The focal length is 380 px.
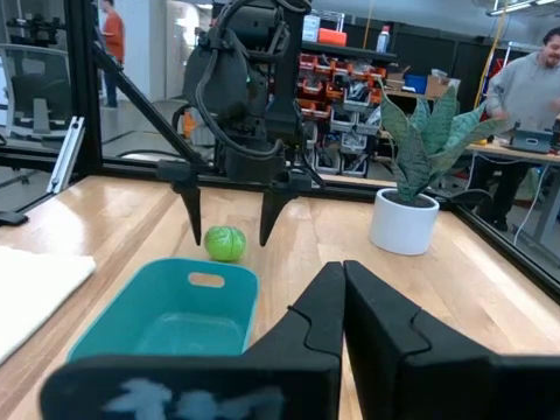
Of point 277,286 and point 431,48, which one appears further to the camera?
point 431,48

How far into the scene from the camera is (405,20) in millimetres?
4253

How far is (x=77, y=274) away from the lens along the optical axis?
0.418 meters

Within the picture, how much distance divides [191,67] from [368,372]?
355 mm

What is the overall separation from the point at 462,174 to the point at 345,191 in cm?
290.7

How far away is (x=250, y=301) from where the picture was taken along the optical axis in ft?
1.180

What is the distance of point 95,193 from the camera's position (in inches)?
26.85

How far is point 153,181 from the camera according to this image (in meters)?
0.768

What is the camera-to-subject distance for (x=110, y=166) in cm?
77.9

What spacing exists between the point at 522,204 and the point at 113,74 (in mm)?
3837

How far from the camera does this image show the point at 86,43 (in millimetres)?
681

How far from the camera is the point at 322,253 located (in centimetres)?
54.1

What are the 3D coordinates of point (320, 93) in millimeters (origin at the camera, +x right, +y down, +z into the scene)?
(251, -714, 2311)

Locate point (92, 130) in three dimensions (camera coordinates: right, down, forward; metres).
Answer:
(-0.356, -0.153, 0.742)

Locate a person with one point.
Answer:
(541, 86)

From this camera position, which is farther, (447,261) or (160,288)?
(447,261)

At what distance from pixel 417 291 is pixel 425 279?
0.039 m

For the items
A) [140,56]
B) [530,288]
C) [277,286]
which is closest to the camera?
[277,286]
